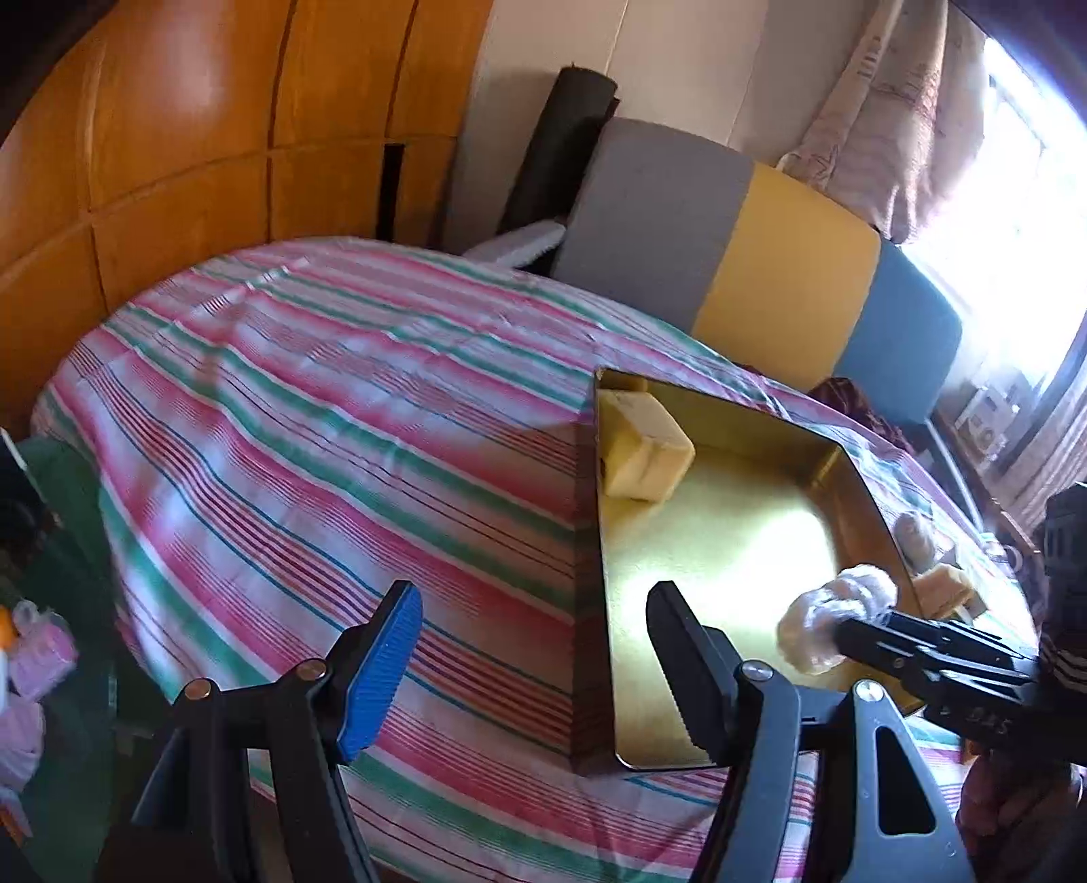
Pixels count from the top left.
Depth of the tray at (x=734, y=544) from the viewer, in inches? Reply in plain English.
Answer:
From the lens, the tray at (x=734, y=544) is about 11.3 in away.
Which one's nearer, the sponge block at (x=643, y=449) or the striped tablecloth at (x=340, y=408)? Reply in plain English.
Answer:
Between the sponge block at (x=643, y=449) and the striped tablecloth at (x=340, y=408), the one more in the foreground is the sponge block.
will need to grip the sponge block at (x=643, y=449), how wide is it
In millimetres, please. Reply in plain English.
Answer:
From the image, the width of the sponge block at (x=643, y=449) is estimated at 63 mm.
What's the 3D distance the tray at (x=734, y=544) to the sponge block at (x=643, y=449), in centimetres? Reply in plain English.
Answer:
In the real scene, the tray at (x=734, y=544) and the sponge block at (x=643, y=449) are separated by 11.1 cm, point to point.
